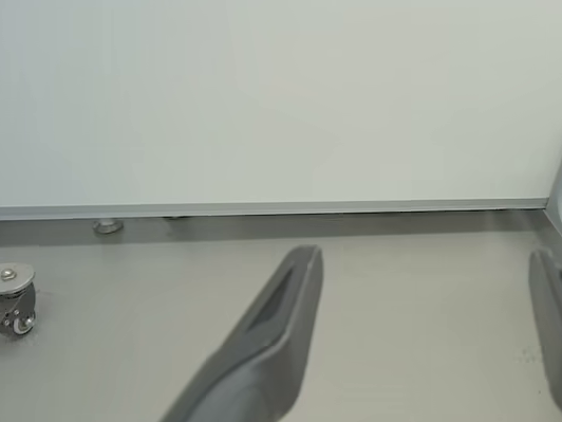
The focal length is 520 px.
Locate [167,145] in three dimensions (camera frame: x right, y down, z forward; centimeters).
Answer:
(-13.4, -8.1, 69.6)

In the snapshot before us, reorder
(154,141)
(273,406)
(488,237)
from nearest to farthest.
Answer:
(273,406), (154,141), (488,237)

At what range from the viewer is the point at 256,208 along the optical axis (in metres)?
0.755

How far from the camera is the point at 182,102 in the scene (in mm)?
663

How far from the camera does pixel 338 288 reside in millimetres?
724

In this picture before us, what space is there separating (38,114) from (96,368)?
296 mm

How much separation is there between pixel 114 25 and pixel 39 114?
5.61 inches

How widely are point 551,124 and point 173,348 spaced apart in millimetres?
583

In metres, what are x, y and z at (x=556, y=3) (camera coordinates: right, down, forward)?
(0.333, -0.259, 0.585)

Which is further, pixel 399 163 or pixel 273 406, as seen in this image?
pixel 399 163

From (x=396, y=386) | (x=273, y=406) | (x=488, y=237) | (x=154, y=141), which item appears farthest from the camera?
(x=488, y=237)

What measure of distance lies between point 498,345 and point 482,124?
0.992ft

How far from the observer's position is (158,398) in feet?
1.966

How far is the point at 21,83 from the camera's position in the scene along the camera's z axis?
649 millimetres

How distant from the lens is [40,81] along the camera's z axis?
649 millimetres

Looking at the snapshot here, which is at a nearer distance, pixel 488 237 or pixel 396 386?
pixel 396 386

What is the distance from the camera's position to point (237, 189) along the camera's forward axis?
28.92 inches

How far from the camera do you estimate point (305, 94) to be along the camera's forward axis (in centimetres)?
65.6

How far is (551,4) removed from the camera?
0.585 metres

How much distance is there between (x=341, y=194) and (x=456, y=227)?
0.742 ft

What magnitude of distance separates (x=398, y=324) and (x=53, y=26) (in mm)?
518

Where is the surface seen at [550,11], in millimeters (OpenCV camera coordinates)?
(329, -251, 590)

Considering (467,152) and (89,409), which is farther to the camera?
(467,152)
